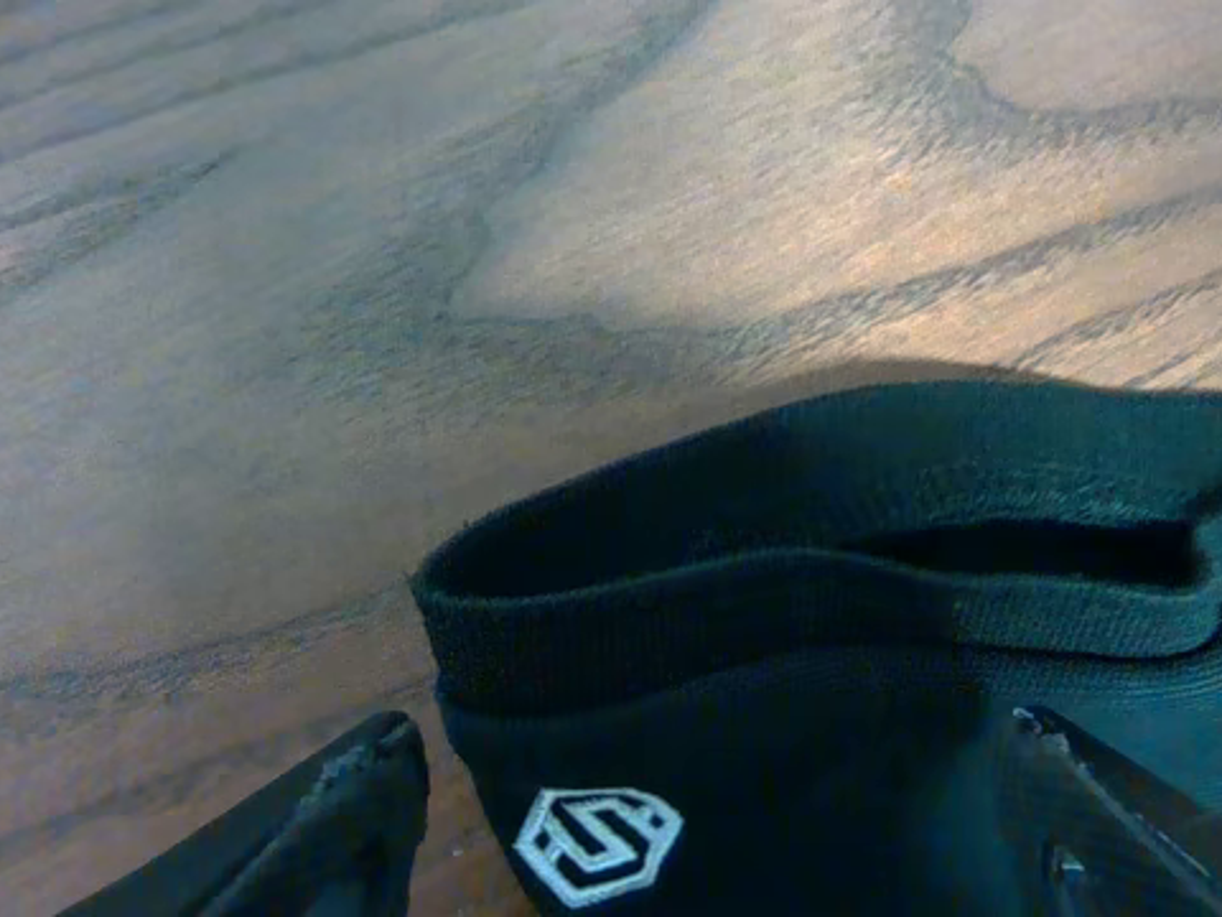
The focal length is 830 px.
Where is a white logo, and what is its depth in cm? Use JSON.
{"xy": [596, 836], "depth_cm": 9.3}
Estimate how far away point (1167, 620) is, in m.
0.11
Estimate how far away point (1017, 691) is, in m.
0.10
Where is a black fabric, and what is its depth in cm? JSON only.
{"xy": [744, 625], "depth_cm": 9.7}
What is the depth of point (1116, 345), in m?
0.13
